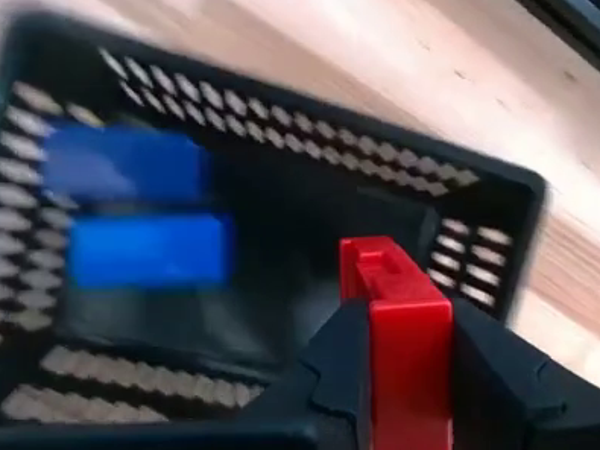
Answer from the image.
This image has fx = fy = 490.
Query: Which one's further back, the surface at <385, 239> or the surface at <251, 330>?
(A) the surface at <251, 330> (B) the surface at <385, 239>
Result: A
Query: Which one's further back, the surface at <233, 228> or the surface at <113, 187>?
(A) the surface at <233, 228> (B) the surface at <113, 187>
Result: A
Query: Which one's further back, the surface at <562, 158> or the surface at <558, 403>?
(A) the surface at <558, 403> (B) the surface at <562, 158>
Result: B
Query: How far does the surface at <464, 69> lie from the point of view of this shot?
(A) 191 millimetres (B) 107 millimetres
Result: A
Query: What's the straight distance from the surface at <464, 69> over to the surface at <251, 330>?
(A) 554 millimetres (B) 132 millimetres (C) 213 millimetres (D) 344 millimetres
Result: B
